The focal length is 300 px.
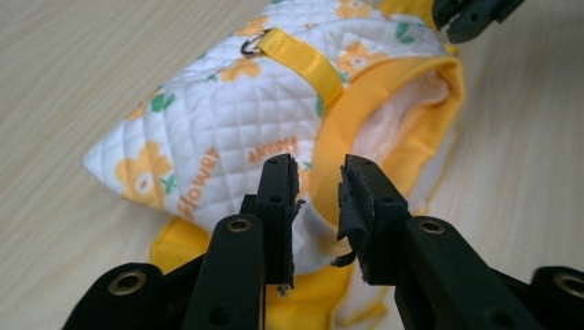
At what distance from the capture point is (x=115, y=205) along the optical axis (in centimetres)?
17.3

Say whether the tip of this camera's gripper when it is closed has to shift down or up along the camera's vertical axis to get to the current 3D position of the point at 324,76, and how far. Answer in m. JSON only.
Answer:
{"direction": "up", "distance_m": 0.053}

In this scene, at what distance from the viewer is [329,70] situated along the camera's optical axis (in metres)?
0.153

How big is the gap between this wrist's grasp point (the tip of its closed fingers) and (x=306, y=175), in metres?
0.025

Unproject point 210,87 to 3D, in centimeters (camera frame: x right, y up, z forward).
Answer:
(-4.0, 3.8, 14.4)

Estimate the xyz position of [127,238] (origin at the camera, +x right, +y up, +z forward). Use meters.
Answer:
(-0.091, -0.041, 0.165)

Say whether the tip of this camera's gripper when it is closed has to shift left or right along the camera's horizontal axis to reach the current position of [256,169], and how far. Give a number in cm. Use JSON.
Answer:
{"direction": "left", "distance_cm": 2.6}

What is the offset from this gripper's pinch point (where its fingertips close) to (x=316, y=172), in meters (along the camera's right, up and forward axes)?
(0.002, 0.004, 0.026)

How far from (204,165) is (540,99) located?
0.246 meters

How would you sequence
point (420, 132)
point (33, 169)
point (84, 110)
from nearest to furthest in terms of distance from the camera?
point (420, 132) → point (33, 169) → point (84, 110)

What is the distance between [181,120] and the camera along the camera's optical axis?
143 mm

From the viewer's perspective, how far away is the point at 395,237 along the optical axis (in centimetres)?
7.7

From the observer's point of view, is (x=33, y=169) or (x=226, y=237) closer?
(x=226, y=237)

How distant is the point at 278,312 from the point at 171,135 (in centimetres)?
9.6

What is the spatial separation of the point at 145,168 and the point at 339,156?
3.69 inches

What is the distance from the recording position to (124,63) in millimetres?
225

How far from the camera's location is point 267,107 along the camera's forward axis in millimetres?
145

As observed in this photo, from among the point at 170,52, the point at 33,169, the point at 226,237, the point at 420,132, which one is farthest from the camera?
the point at 170,52

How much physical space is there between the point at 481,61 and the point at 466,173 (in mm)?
110

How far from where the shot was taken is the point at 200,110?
0.142 m

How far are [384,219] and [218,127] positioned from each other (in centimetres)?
9.2

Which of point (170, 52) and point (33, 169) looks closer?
point (33, 169)

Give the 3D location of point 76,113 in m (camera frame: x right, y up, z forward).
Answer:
(-0.148, 0.036, 0.203)

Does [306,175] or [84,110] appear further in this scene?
[84,110]

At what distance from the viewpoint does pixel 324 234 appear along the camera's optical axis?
125mm

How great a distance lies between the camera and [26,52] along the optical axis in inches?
8.97

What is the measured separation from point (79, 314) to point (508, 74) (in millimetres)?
292
